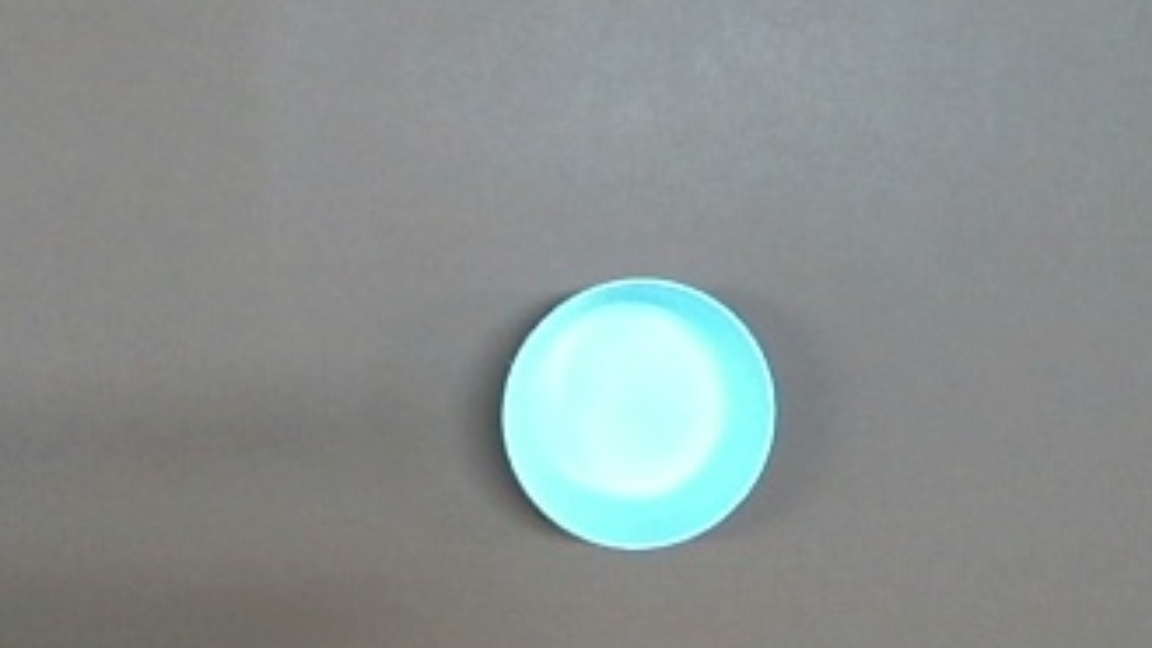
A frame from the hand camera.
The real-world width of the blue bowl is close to 5 in.
